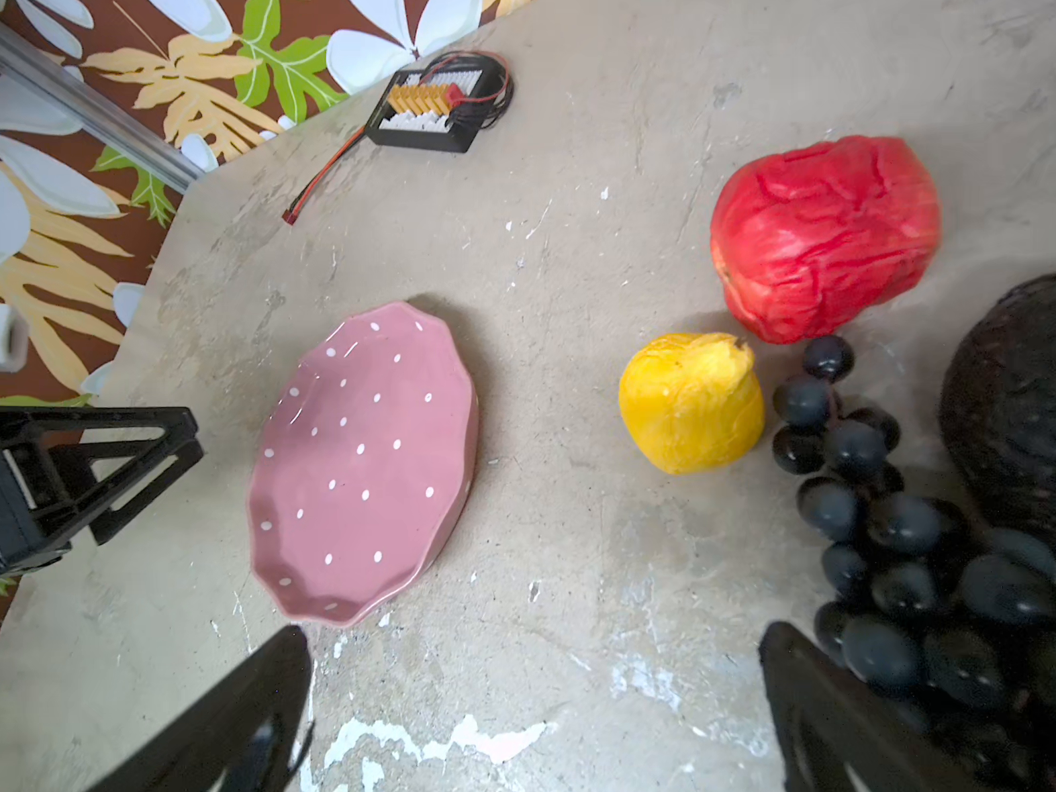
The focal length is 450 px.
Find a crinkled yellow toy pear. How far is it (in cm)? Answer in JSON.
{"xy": [691, 405], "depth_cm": 17.1}
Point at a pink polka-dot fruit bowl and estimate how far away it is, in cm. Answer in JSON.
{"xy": [365, 460], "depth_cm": 30.2}
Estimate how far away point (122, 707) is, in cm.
36.0
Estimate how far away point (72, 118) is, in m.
0.620
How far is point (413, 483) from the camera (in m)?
0.275
